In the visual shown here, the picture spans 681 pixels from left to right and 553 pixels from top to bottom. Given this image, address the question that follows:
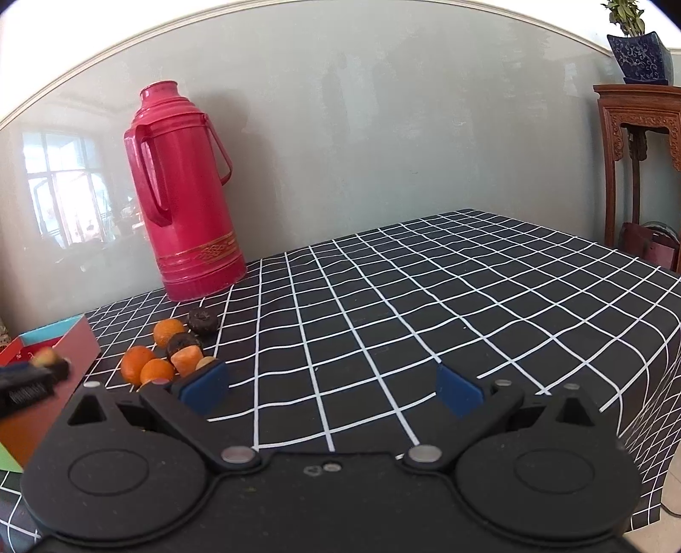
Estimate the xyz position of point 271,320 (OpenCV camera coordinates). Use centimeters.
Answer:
(-6.5, 3.5, 33.5)

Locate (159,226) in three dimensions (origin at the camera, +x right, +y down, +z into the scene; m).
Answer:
(-0.249, -0.090, 0.403)

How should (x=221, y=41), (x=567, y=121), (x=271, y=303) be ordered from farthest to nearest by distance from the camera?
1. (x=567, y=121)
2. (x=221, y=41)
3. (x=271, y=303)

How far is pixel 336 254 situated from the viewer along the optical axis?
20.12 inches

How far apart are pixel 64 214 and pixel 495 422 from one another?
75.5 centimetres

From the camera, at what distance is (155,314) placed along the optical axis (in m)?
0.427

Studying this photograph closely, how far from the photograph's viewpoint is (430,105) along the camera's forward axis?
0.564 m

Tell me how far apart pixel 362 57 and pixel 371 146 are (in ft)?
0.635

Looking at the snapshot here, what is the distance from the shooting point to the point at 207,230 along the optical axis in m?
0.440

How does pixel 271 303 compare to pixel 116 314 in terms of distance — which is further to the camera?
pixel 116 314

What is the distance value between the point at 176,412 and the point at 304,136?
568mm

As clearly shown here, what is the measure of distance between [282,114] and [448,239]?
37.1 cm

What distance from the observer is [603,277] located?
0.251m

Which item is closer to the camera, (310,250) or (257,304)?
(257,304)

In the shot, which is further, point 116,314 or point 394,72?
point 394,72

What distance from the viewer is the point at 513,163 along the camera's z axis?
0.643 meters

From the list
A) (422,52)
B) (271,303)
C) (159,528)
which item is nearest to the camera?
(159,528)

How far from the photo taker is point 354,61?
50.7 cm

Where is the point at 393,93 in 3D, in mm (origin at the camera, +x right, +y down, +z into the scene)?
(121, -391, 543)

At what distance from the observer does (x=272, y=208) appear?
0.573 m

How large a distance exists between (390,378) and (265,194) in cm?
45.3

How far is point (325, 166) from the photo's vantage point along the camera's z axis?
56.8cm

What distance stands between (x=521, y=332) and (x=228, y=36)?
0.667m
